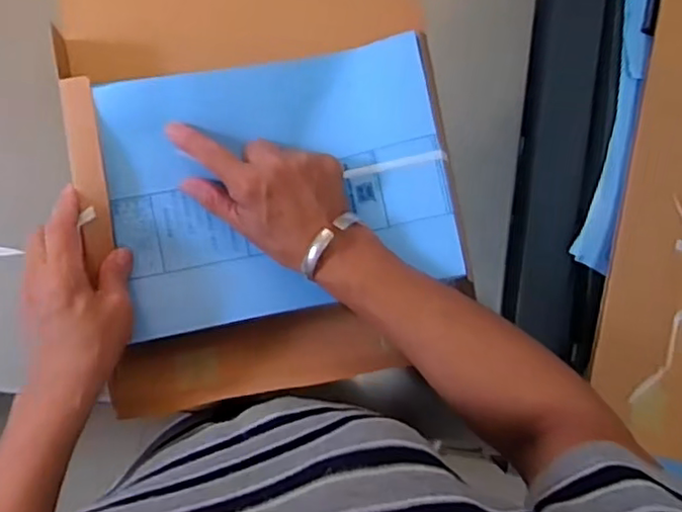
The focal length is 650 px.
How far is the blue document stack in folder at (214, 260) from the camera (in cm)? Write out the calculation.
Opposite edges: (112, 217), (444, 154)
Actual span ≈ 28.2 cm
Apparent span = √((444 - 112)² + (217 - 154)²) = 338 px
Depth = focal length × actual span / apparent span = 650 × 28.2 / 338 = 54.2 cm
